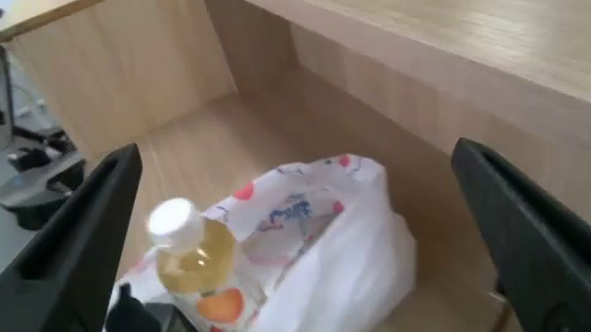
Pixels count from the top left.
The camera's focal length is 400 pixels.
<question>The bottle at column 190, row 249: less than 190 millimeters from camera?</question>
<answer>No.</answer>
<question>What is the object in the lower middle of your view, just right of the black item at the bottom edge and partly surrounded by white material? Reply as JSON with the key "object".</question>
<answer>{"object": "bottle with a white cap"}</answer>
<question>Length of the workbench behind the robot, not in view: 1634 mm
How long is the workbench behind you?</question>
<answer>1634 mm</answer>
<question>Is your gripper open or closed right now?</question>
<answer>Open</answer>
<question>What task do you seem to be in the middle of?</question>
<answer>Probably packing or unpacking shopping</answer>
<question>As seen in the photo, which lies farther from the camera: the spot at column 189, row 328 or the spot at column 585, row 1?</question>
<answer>The spot at column 189, row 328.</answer>
